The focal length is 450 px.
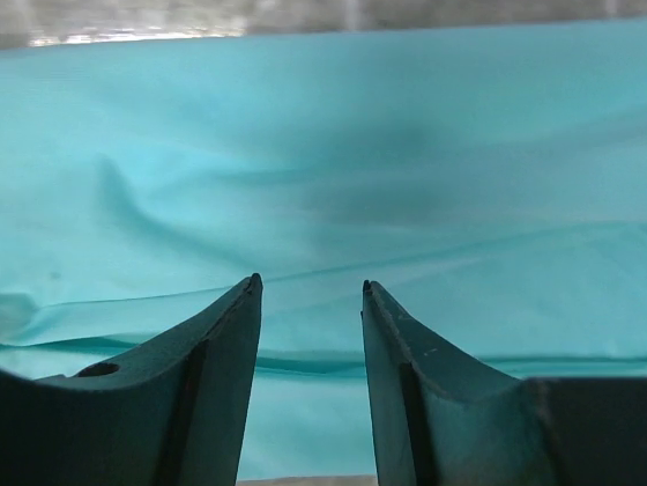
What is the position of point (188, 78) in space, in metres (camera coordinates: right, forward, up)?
(-0.054, 0.182, 0.067)

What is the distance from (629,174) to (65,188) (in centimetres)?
26.0

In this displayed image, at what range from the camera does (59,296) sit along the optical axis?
0.699 feet

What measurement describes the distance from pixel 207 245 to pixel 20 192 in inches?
3.21

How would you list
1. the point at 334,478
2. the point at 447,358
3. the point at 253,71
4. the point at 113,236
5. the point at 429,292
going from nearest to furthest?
the point at 447,358, the point at 253,71, the point at 113,236, the point at 429,292, the point at 334,478

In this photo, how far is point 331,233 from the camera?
212 mm

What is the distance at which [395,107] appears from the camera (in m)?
0.193

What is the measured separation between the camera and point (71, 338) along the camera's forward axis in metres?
0.222

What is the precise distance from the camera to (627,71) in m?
0.195

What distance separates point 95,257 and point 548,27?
22.2 cm

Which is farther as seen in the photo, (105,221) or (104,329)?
(104,329)

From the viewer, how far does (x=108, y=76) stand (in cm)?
17.9

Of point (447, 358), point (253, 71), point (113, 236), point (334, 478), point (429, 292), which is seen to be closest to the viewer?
point (447, 358)

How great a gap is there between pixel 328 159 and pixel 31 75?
123 mm

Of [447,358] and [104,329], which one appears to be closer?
[447,358]

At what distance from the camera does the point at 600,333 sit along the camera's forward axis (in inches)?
9.82

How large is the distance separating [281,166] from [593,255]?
165mm

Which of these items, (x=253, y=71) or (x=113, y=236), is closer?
(x=253, y=71)

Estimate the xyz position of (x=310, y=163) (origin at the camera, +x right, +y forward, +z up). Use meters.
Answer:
(-0.006, 0.199, 0.035)

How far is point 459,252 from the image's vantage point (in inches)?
8.74

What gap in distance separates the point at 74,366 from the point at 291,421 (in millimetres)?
117

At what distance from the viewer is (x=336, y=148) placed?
19.7cm

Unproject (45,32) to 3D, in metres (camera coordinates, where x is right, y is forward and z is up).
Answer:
(-0.106, 0.171, 0.080)
